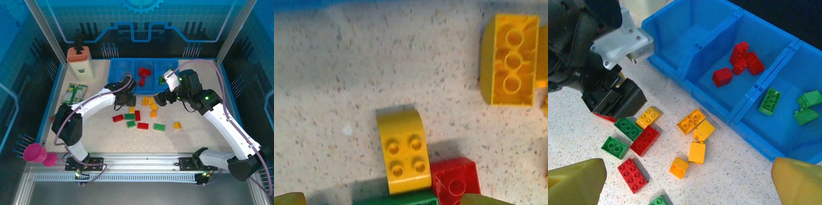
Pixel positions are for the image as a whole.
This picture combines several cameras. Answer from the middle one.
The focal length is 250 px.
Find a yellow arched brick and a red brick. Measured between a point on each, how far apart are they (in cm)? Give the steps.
Yellow arched brick: pixel (402, 154), depth ≈ 17.7 cm
Red brick: pixel (455, 195), depth ≈ 17.8 cm
Gap in the image plane ≈ 4.9 cm
Depth gap = 17.8 - 17.7 = 0.1 cm
Distance = sqrt(gap in the image plane^2 + depth gap^2) = sqrt(4.9^2 + 0.1^2) = 4.9 cm
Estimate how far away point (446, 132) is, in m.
0.197
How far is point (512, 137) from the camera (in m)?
0.200
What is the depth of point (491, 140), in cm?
19.9
